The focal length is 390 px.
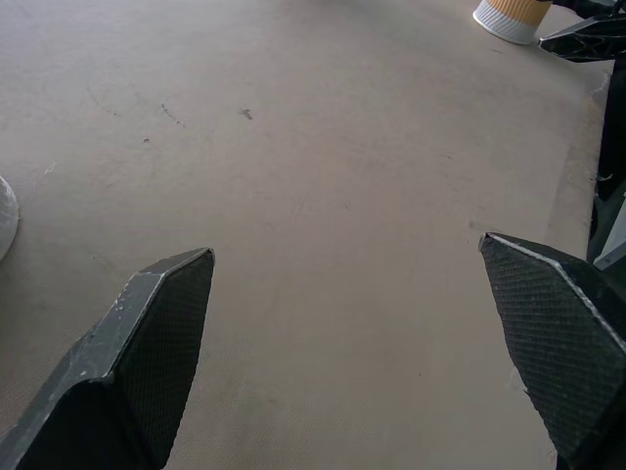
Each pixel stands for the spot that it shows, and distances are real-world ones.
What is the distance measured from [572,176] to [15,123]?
11.66 inches

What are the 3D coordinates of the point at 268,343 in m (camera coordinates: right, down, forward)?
(-0.014, 0.033, 0.120)

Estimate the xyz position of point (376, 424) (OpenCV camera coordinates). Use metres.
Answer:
(0.018, 0.055, 0.112)

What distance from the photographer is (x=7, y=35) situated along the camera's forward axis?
18.4cm

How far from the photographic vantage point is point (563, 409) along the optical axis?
67mm

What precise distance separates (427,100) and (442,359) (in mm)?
185

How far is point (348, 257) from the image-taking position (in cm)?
15.1

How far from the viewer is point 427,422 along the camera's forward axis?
115 mm

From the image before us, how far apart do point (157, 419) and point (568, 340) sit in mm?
74

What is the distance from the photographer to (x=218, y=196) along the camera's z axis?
6.05 inches

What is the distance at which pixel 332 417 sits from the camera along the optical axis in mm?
111

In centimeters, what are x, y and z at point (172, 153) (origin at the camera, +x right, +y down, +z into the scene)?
(-6.0, -3.5, 16.2)

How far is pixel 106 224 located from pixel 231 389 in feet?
0.238

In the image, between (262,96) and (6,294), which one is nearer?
(6,294)

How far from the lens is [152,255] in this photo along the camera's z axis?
0.129 meters

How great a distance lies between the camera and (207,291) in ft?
0.326

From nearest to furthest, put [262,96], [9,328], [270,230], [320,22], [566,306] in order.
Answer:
[566,306] < [9,328] < [270,230] < [262,96] < [320,22]

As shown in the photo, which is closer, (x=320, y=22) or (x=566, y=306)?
(x=566, y=306)

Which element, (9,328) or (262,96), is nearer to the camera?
(9,328)

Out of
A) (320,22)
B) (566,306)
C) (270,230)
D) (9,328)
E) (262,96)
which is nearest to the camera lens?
(566,306)

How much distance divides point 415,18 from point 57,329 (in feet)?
1.249

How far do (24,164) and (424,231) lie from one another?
0.527 feet

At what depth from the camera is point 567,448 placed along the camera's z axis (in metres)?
0.065
